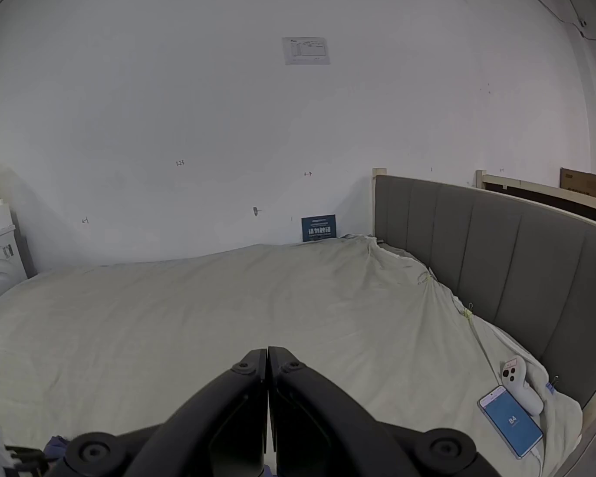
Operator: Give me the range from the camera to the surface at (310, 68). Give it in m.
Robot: About 1.04 m.
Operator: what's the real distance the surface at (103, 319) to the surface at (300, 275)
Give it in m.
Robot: About 0.68 m.
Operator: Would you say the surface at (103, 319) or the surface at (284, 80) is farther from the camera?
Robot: The surface at (284, 80).
